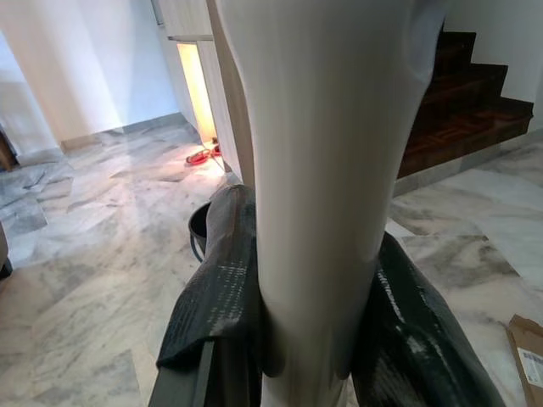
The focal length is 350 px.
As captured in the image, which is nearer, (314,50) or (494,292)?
(314,50)

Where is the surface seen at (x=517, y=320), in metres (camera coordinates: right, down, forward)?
(0.636, 0.313, 0.897)

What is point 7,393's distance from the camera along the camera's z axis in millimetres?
976

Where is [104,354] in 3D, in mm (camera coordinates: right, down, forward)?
(-521, 469, 1043)

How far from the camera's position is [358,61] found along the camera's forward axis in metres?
0.056

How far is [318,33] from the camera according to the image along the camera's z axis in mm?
54

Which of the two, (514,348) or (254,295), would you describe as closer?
(254,295)

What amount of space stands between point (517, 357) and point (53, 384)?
1.242m

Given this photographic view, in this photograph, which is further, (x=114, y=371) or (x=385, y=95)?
(x=114, y=371)

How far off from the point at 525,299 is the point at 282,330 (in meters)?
1.198

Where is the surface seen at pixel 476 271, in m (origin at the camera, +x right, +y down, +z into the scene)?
(0.647, 0.228, 1.100)

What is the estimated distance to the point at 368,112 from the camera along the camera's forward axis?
0.061 metres

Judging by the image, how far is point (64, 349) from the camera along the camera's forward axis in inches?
42.37

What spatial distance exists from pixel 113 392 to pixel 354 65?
44.36 inches

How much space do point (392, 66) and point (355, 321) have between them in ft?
0.148

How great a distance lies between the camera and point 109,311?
1.191m

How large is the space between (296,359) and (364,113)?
4.8 centimetres

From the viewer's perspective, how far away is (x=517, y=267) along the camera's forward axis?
3.574 feet

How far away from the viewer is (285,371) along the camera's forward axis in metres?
0.069

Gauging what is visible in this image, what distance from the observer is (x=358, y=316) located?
63mm

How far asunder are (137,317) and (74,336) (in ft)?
0.668
